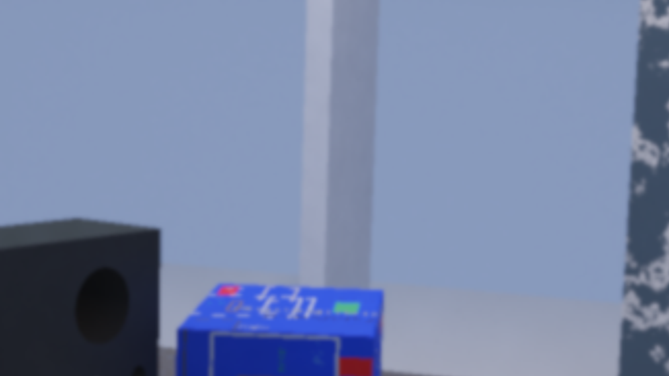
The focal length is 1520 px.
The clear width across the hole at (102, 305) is 3.2 cm.
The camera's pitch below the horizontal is 5°.
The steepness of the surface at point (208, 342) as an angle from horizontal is 89°.
